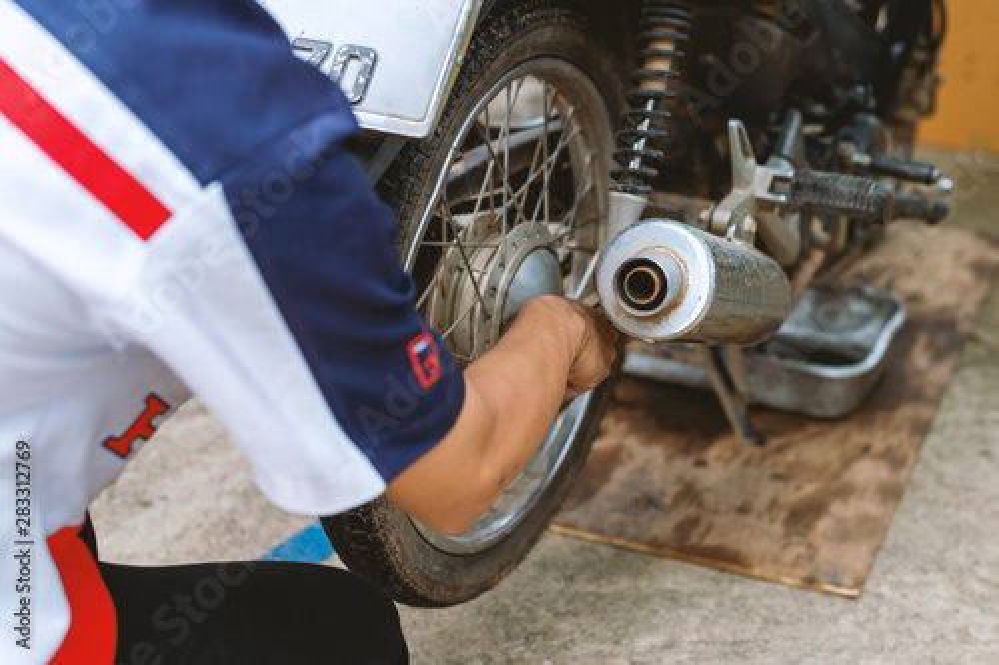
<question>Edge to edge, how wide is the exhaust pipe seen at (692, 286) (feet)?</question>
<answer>approximately 0.3 ft</answer>
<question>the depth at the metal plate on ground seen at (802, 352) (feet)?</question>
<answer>approximately 6.4 ft</answer>
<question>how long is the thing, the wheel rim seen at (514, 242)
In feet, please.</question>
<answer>approximately 1.5 ft</answer>
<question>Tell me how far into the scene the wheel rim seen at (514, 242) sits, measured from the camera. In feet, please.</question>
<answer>approximately 4.5 ft</answer>
